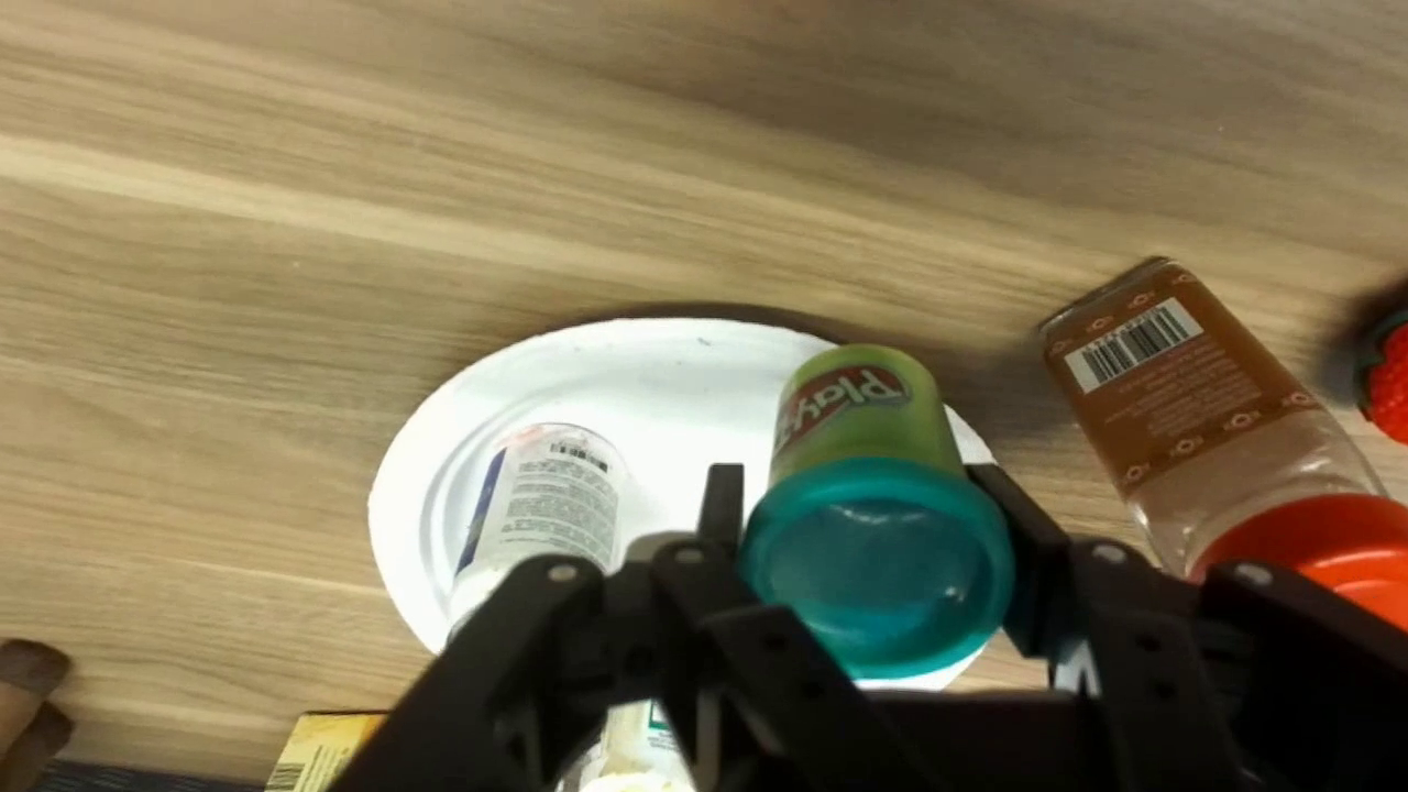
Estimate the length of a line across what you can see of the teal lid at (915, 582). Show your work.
True size ≈ 4.6 cm
Endpoints: (791, 476), (985, 641)
Apparent size = √((985 − 791)² + (641 − 476)²) = 255 px
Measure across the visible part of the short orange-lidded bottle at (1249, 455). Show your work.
True size ≈ 4.5 cm
Endpoints: (1148, 539), (1316, 400)
Apparent size = √((1316 − 1148)² + (539 − 400)²) = 218 px
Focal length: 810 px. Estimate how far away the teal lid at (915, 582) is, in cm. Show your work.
Depth = focal length × true size / apparent size = 810 × 4.6 / 255 = 14.6 cm
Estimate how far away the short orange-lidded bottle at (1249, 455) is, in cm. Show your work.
Depth = focal length × true size / apparent size = 810 × 4.5 / 218 = 16.7 cm
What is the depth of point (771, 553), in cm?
14.6
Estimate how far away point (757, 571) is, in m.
0.144
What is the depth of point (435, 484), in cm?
26.9
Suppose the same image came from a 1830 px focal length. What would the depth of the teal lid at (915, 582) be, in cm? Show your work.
Depth = focal length × true size / apparent size = 1830 × 4.6 / 255 = 33.0 cm
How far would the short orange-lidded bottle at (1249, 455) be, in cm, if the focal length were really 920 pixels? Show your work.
Depth = focal length × true size / apparent size = 920 × 4.5 / 218 = 19.0 cm
